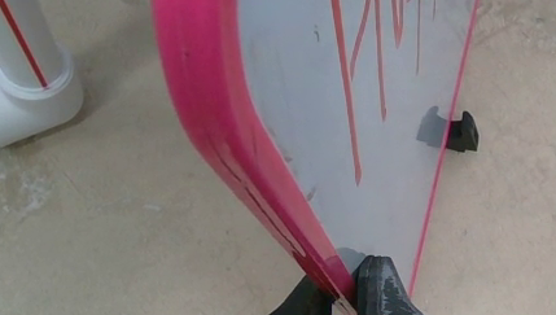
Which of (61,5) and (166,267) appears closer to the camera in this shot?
(166,267)

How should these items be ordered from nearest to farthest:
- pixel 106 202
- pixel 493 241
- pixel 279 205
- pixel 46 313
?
pixel 279 205 < pixel 46 313 < pixel 106 202 < pixel 493 241

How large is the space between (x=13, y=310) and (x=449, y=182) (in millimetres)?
252

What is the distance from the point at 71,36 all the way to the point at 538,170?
1.010 feet

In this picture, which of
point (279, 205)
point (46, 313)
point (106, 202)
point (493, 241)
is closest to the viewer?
point (279, 205)

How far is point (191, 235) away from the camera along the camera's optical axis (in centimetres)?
31.8

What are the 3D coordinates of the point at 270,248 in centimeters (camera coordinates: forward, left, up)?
(32.2, 0.3, -5.2)

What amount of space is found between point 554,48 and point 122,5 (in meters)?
0.308

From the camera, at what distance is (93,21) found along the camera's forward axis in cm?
35.2

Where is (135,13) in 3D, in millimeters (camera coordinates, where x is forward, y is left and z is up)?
(358, 83, 86)

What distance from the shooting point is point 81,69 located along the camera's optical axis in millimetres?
340

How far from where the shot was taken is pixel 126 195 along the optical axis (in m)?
0.320

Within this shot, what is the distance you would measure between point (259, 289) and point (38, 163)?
5.26 inches

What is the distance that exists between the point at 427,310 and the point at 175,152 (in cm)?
17.4

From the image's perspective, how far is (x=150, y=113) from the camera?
1.109 feet

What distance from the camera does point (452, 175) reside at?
355 mm

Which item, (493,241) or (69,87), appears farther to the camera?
(493,241)

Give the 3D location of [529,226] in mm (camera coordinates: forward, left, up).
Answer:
(351, -169, -46)

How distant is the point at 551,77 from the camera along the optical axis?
395 mm

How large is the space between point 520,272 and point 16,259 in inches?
11.34

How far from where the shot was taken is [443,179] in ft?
1.159

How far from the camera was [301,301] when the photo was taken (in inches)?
4.19
